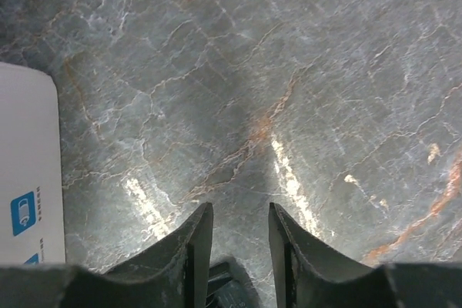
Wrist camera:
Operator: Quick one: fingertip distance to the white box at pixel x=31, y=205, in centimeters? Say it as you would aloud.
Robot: Nine centimetres.
